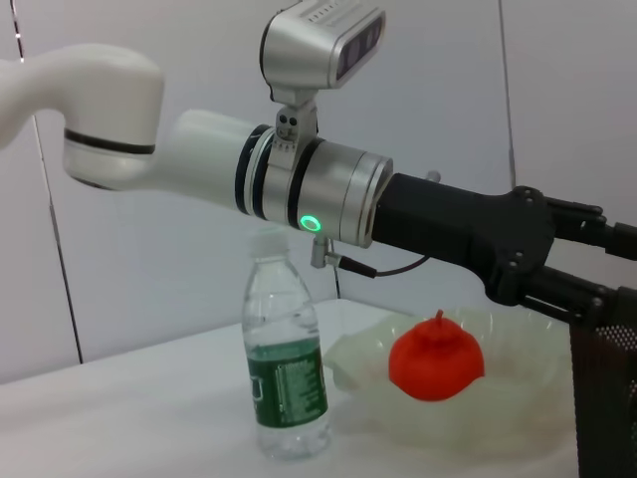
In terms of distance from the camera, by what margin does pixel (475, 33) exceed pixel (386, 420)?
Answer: 6.3 inches
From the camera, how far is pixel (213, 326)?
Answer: 35.7 inches
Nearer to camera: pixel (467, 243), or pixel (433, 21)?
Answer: pixel (467, 243)
